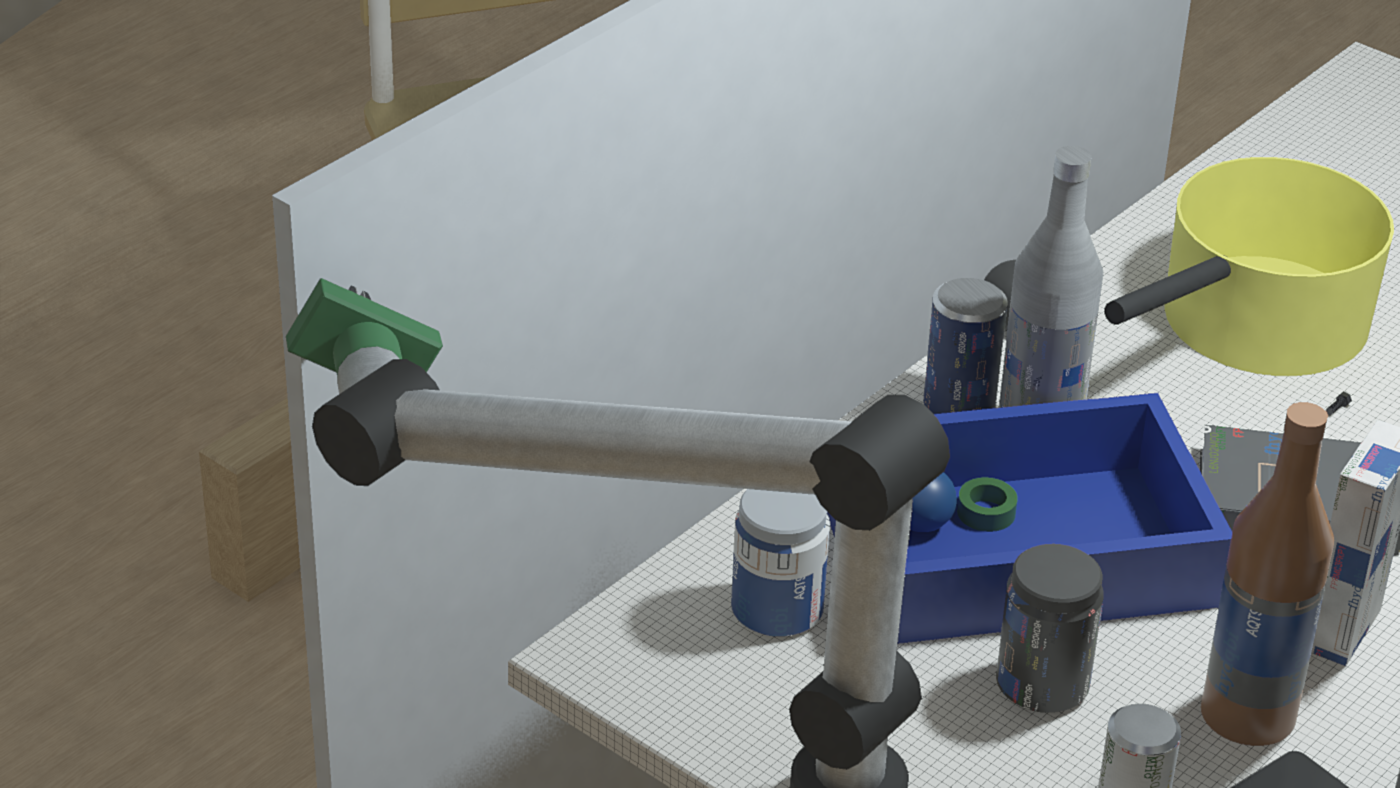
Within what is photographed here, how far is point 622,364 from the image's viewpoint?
266.0 centimetres

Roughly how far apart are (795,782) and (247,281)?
2219 millimetres

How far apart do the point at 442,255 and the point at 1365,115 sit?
1.13m

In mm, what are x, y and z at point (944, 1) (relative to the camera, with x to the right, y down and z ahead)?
(243, -391, 2841)

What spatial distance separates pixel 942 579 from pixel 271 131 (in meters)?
2.46

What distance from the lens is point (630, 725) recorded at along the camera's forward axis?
2248mm

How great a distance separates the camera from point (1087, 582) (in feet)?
7.27

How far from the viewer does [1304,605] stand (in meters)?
2.17

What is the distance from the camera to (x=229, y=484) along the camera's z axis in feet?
11.57

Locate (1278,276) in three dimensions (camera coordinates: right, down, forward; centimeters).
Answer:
(52.1, -10.6, 257.1)

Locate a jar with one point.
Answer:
(1050, 628)

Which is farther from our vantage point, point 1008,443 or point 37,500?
point 37,500

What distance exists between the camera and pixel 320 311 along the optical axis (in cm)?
218.3

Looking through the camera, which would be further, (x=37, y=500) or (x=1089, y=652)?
(x=37, y=500)

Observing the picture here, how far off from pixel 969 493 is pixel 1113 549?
17.7 centimetres

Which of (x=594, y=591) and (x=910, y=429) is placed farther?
(x=594, y=591)

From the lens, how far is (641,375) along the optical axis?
106.04 inches

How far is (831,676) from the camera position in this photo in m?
2.09
